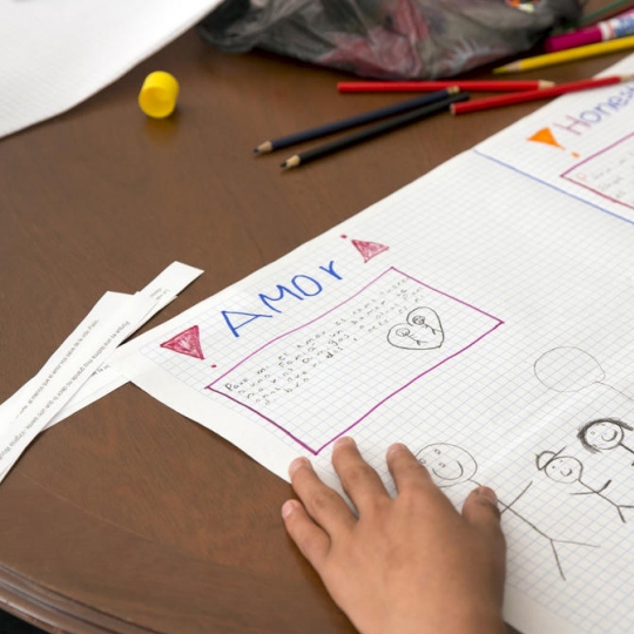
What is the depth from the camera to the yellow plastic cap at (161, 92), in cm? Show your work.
Edge pixels: (158, 71), (158, 119)
Physical size across the view ≈ 4.6 cm
Size in pixels = 119 − 71 = 48 px
Focal length ≈ 1080 px
Distance from the camera = focal length × physical size ÷ size in pixels = 1080 × 4.6 ÷ 48 = 103.5 cm
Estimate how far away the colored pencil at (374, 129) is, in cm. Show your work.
Edge pixels: (281, 166), (468, 95)
Physical size across the view ≈ 19.0 cm
Size in pixels = √((468 − 281)² + (166 − 95)²) = 200 px
Distance from the camera = focal length × physical size ÷ size in pixels = 1080 × 19.0 ÷ 200 = 102.6 cm
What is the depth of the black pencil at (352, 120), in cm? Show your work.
Edge pixels: (253, 151), (451, 93)
Physical size across the view ≈ 19.7 cm
Size in pixels = √((451 − 253)² + (151 − 93)²) = 206 px
Distance from the camera = focal length × physical size ÷ size in pixels = 1080 × 19.7 ÷ 206 = 103.3 cm
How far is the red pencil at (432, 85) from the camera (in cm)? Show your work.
Edge pixels: (336, 87), (552, 85)
Physical size across the view ≈ 21.6 cm
Size in pixels = √((552 − 336)² + (87 − 85)²) = 216 px
Distance from the camera = focal length × physical size ÷ size in pixels = 1080 × 21.6 ÷ 216 = 108.0 cm
